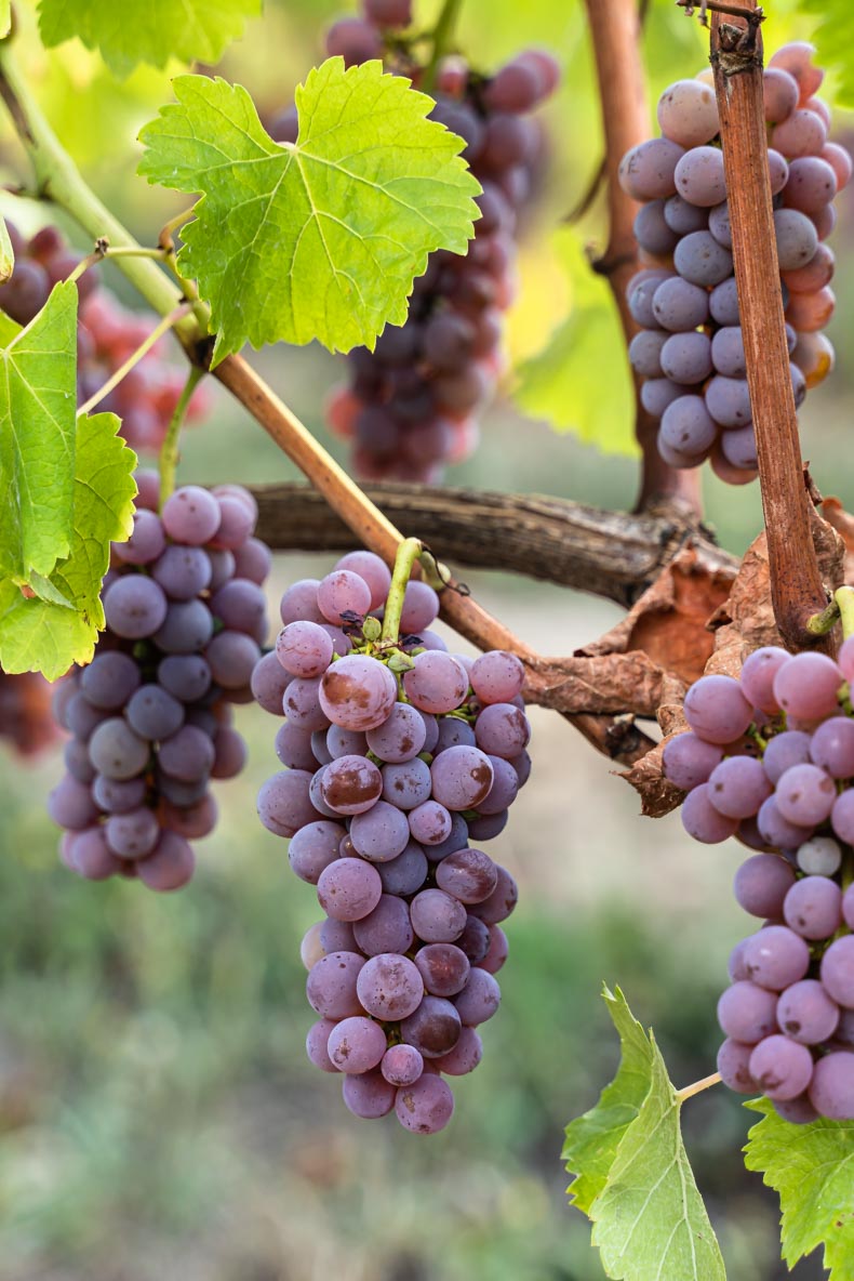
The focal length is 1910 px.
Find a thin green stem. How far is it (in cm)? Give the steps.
Pixel: (174, 434)
Endpoints: (160, 507), (194, 366)
Size in the image = sqrt((194 - 160)**2 + (507 - 366)**2) = 145 px
Physical size ~ 3.9 cm
Depth = focal length * physical size / size in the image = 1910 * 3.9 / 145 = 51.4 cm
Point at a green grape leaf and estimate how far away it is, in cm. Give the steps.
Pixel: (311, 203)
Endpoints: (150, 181), (476, 207)
Size in the image = sqrt((476 - 150)**2 + (207 - 181)**2) = 327 px
Physical size ~ 7.4 cm
Depth = focal length * physical size / size in the image = 1910 * 7.4 / 327 = 43.2 cm
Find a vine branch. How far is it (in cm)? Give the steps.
Pixel: (763, 333)
Endpoints: (717, 15), (799, 646)
Size in the image = sqrt((799 - 717)**2 + (646 - 15)**2) = 636 px
Physical size ~ 12.7 cm
Depth = focal length * physical size / size in the image = 1910 * 12.7 / 636 = 38.1 cm
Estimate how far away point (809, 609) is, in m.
0.384
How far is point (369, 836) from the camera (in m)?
0.398
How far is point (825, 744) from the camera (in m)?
0.348
